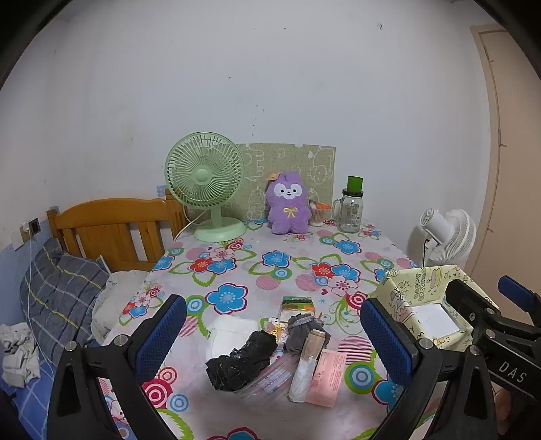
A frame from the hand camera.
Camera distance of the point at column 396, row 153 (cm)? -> Somewhere near 70.3 cm.
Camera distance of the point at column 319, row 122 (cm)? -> Somewhere near 65.7 cm.
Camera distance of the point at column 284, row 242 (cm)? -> Somewhere near 61.8 cm.
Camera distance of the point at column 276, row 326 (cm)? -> Somewhere near 30.0 cm.
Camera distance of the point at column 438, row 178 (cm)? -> Somewhere near 74.1 cm.
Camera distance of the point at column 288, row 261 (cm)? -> Somewhere near 52.2 cm.
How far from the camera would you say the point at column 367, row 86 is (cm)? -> Roughly 59.0 cm from the viewpoint.
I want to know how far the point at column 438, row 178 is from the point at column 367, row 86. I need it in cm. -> ~54.8 cm
